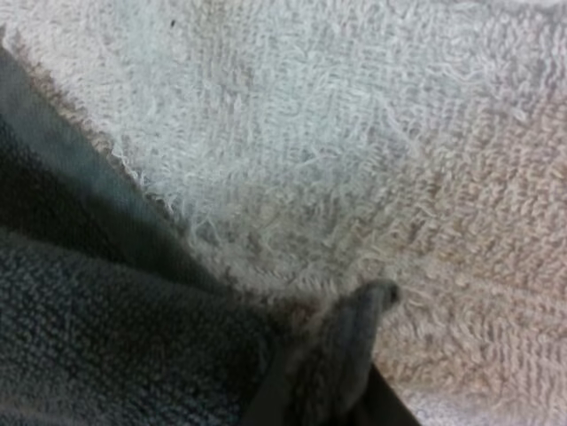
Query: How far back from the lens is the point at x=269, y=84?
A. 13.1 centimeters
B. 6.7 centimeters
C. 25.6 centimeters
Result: A
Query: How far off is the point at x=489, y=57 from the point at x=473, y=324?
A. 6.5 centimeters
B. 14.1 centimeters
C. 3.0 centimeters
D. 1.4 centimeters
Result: A
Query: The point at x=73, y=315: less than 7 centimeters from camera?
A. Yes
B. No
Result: B
